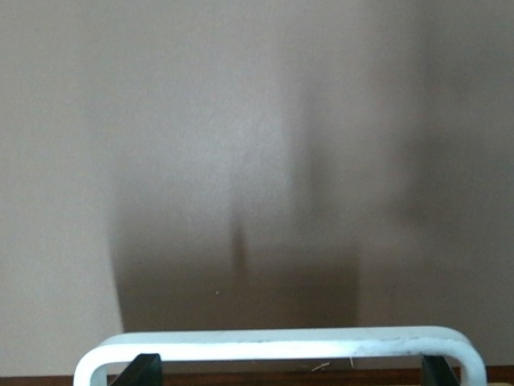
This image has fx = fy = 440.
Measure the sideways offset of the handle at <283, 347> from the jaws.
About 0.4cm to the left, I think.
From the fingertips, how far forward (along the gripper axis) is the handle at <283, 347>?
Roughly 1.2cm.
